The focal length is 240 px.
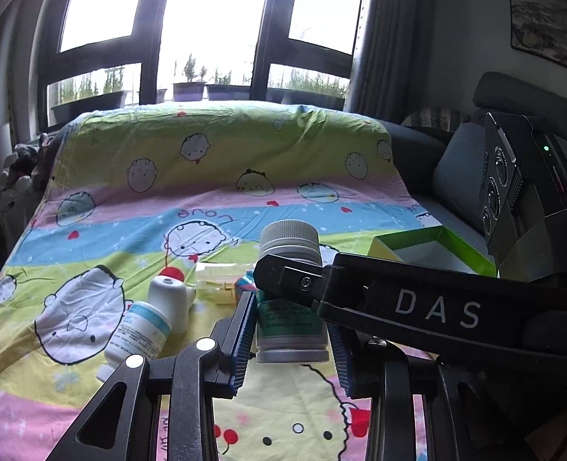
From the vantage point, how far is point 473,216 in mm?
634

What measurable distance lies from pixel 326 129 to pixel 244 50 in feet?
2.770

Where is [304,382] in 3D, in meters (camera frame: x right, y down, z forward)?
(0.020, 0.151, 0.208)

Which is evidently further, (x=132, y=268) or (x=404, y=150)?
(x=404, y=150)

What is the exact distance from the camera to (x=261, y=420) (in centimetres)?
16.9

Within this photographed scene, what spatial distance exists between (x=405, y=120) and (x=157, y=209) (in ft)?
3.622

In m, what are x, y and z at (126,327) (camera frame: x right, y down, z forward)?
(-0.150, 0.091, 0.184)

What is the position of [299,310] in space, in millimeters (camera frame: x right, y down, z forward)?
(7, 37, 108)

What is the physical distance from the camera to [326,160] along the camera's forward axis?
2.134ft

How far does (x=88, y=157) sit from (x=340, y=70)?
1.336m

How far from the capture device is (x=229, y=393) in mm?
65

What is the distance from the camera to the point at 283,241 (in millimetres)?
133

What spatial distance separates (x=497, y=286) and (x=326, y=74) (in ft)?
4.988

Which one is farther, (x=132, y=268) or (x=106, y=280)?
(x=132, y=268)

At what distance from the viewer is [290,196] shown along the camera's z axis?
56.3cm

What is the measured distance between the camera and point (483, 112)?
0.710m

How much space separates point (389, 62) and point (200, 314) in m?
1.400

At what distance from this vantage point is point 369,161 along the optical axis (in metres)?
0.683

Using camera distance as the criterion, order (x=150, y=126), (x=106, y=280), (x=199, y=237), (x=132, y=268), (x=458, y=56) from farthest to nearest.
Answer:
(x=458, y=56)
(x=150, y=126)
(x=199, y=237)
(x=132, y=268)
(x=106, y=280)

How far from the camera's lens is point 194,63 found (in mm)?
1009

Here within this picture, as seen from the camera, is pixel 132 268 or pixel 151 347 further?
pixel 132 268

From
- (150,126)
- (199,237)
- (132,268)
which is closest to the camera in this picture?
(132,268)

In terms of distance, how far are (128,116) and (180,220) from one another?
1.163 ft
